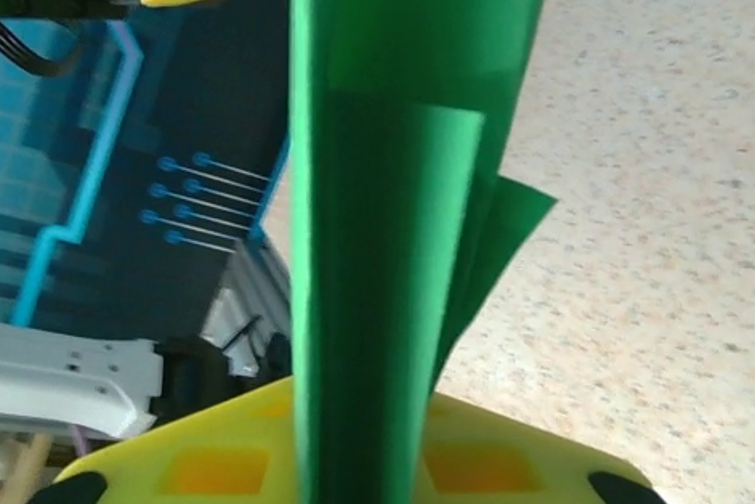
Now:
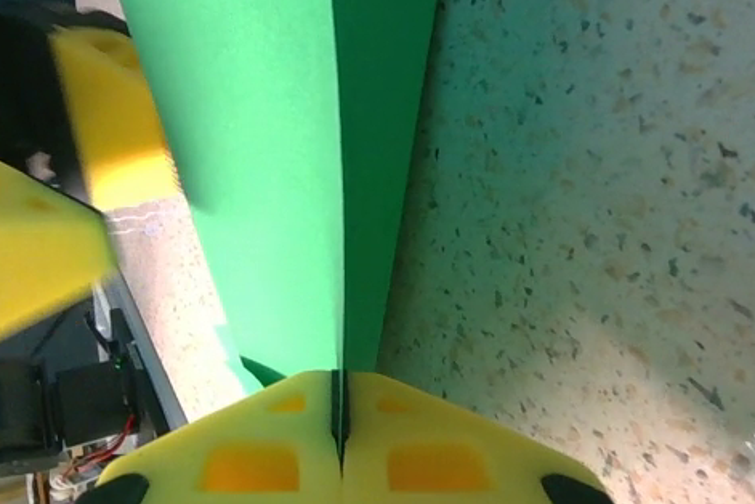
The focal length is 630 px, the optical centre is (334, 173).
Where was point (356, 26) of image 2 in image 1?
out of view
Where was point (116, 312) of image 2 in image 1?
[279, 336]
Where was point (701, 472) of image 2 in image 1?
out of view
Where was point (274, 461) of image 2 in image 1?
on the gripper
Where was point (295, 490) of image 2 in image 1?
on the gripper
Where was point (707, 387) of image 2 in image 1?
out of view
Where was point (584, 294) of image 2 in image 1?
out of view
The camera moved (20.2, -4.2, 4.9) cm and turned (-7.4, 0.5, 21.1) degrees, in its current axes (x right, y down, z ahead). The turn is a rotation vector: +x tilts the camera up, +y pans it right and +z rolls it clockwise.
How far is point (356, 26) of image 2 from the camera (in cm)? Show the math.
In image 1: out of view, so can't triangulate
Depth by eye: about 12.1 cm
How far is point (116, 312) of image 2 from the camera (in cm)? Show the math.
In image 1: (279, 336)
Lens distortion: small
With the camera's turn undone = (279, 336) rotated by (7.4, -0.5, -21.1) degrees = (321, 263)
Shift in x = 321 - 116 = 205 px
Pixels from centre = 321 - 334 = -13 px
Depth = (focal length * move right - pixels from centre * move ahead) / shift = (630 * 20.2 - (-13) * 4.9) / 205 = (12726 - (-63.7)) / 205 = 12789.7 / 205 = 62.4 cm
